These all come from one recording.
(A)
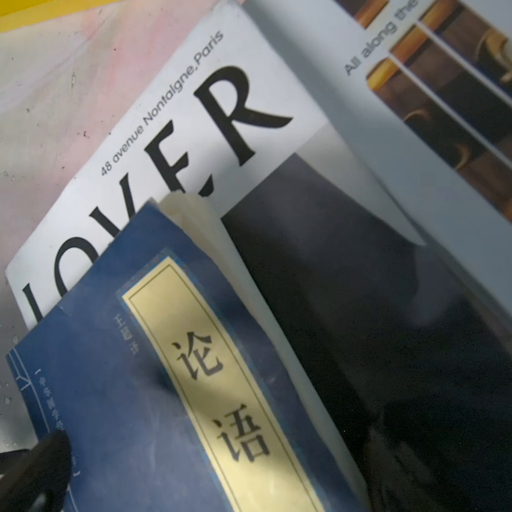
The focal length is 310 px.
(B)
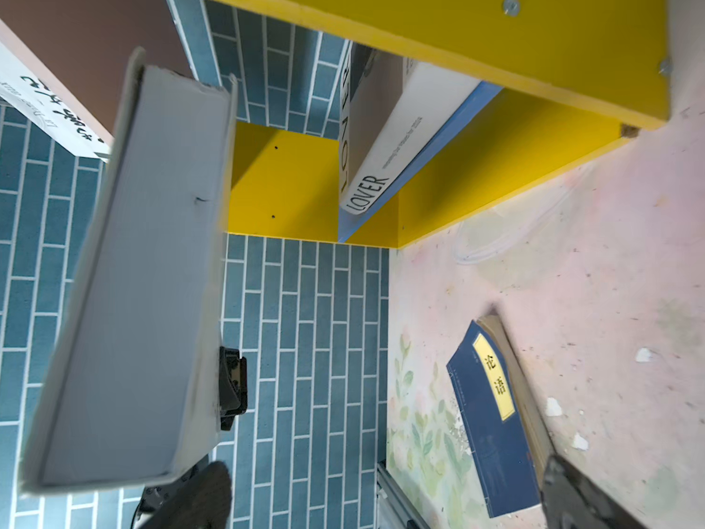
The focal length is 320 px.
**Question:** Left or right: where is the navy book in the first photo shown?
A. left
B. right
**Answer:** A.

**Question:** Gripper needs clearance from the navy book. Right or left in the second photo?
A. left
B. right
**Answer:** A.

